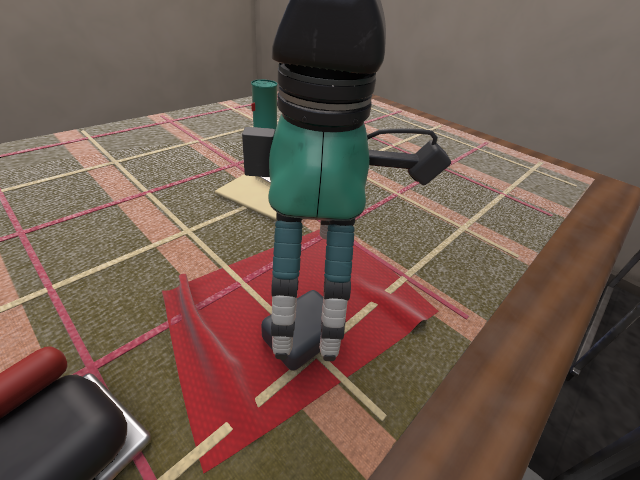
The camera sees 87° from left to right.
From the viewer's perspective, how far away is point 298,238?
0.750 ft

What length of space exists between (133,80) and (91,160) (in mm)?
2129

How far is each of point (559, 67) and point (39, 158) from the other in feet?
6.39

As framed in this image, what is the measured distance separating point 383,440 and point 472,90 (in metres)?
1.96

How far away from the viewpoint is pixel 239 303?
1.369 feet

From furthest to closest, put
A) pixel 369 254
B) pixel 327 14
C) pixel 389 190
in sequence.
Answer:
pixel 389 190, pixel 369 254, pixel 327 14

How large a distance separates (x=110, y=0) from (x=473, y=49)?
214.8cm

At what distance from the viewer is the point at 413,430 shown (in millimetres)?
321

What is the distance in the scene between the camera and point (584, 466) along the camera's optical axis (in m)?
0.67

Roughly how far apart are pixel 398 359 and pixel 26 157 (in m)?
0.76

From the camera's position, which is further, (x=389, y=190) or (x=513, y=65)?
(x=513, y=65)

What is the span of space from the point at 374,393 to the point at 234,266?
0.800 feet

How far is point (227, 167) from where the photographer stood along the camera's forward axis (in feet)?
2.22

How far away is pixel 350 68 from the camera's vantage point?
173 millimetres

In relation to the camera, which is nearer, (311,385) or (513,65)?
(311,385)

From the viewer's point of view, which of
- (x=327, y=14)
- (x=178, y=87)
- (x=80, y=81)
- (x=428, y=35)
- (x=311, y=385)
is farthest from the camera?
(x=178, y=87)

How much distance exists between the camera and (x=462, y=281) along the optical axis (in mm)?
482

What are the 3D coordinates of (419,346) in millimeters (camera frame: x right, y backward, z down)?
(116, -392, 124)

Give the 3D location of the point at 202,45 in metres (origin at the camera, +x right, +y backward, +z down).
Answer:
(-0.895, -2.562, -1.482)

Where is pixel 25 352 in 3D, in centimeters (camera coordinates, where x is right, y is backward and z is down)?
(-30.3, -34.6, 11.6)

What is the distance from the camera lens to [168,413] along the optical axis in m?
0.31

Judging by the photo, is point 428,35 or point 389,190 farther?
point 428,35

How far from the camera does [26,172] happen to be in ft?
1.98
